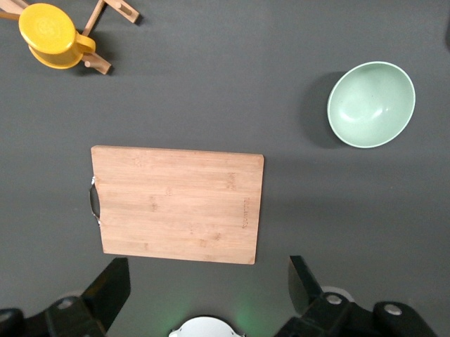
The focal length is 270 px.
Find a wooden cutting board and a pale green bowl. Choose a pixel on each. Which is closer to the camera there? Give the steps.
Wooden cutting board: at (176, 210), depth ≈ 55.0 cm
Pale green bowl: at (370, 103), depth ≈ 47.0 cm
Compare the depths: 47.0 < 55.0
Answer: pale green bowl
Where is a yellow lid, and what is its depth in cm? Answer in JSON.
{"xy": [49, 27], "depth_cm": 37.6}
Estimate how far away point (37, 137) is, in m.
0.532
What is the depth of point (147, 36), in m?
0.467
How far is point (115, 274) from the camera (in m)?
0.132
